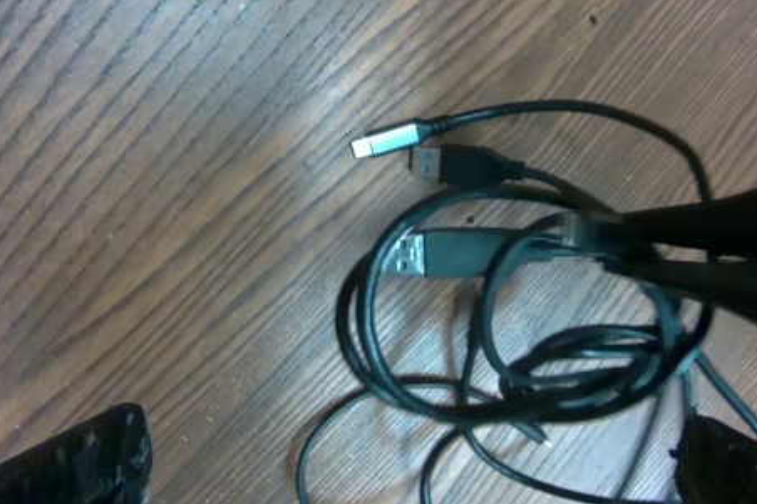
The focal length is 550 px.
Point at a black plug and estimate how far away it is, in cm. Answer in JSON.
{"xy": [451, 161], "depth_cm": 24.2}
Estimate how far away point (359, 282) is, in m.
0.243
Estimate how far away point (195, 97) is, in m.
0.206
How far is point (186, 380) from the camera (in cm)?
22.9
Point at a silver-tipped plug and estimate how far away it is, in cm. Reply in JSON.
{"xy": [381, 146], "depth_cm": 23.3}
